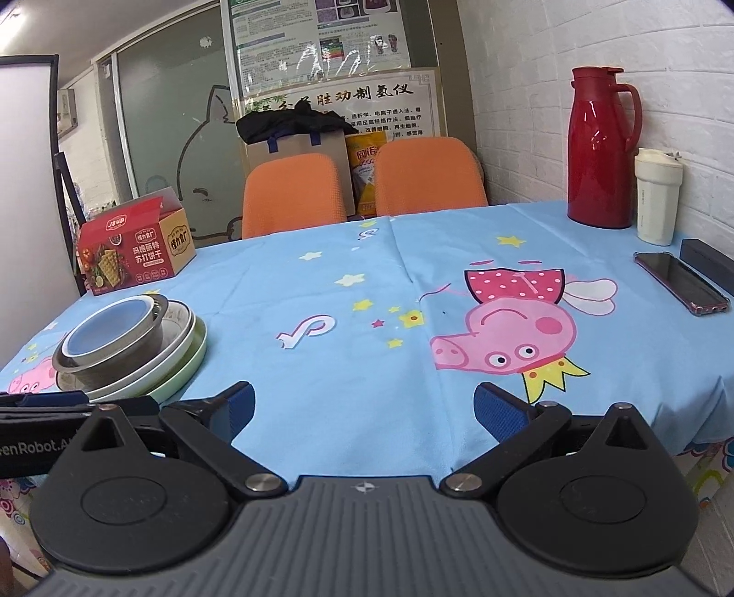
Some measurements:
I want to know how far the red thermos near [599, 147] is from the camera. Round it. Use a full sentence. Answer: The red thermos near [599, 147] lies at roughly 44 centimetres from the camera.
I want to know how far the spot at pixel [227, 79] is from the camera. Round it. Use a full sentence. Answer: The spot at pixel [227, 79] lies at roughly 129 centimetres from the camera.
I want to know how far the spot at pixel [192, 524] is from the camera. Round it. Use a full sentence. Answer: The spot at pixel [192, 524] lies at roughly 4 centimetres from the camera.
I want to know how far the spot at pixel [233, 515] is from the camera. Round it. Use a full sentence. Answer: The spot at pixel [233, 515] lies at roughly 5 centimetres from the camera.
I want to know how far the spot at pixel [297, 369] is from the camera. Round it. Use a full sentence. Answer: The spot at pixel [297, 369] lies at roughly 28 centimetres from the camera.
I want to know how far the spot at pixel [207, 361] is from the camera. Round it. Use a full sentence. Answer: The spot at pixel [207, 361] lies at roughly 30 centimetres from the camera.
